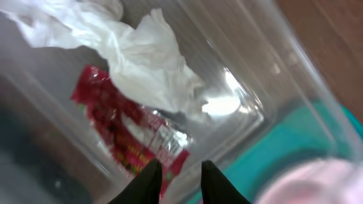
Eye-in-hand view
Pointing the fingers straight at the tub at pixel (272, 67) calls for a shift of four inches right and one inch up.
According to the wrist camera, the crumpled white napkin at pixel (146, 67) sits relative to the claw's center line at one inch up.
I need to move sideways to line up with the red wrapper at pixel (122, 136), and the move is two inches left.
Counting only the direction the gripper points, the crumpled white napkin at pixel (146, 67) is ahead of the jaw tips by four inches.
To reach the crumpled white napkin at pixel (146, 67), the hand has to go left.
